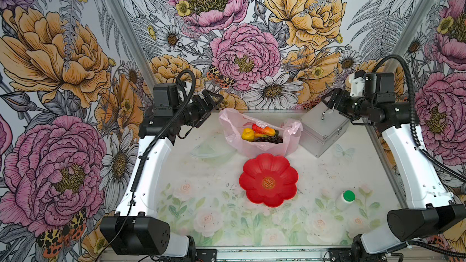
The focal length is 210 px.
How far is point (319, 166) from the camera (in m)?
1.01
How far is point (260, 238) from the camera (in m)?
0.80
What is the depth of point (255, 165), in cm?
98.1
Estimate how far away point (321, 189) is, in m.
0.93
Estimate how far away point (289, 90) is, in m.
1.19
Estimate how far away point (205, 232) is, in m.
0.81
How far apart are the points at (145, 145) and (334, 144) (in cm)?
89.4
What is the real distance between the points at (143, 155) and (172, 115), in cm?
13.6
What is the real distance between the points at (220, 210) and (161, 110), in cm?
50.7
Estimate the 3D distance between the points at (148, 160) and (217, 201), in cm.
49.9
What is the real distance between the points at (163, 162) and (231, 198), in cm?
47.7
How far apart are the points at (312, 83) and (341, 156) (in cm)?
41.7
